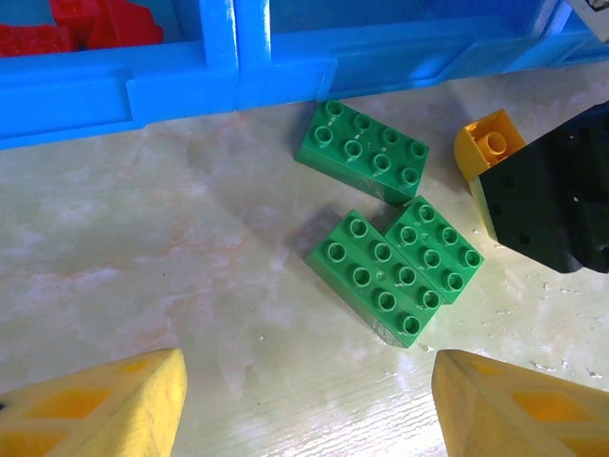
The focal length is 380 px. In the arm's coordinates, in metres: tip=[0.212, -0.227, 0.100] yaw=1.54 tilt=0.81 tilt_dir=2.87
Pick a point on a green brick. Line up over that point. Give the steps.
Green brick: at (347, 145)
Where the gripper would land: (263, 338)
Gap right in the picture ≈ 0.034 m
Gap up in the picture ≈ 0.093 m
Picture right, in the arm's axes = (cos(yaw), sin(yaw)) = (cos(1.54), sin(1.54)) = (0.031, 1.000)
Picture up, in the arm's axes = (-sin(yaw), cos(yaw)) = (-1.000, 0.031)
Move = gap right · picture right + gap up · picture up = 0.034 · (0.031, 1.000) + 0.093 · (-1.000, 0.031) = (-0.092, 0.037) m
Target = tip + move = (0.212, -0.227) + (-0.092, 0.037) = (0.120, -0.190) m
Length of the move = √((-0.092)² + 0.037²) = 0.099 m
Already lined up (within 0.02 m)? 0.099 ≥ 0.02, so no
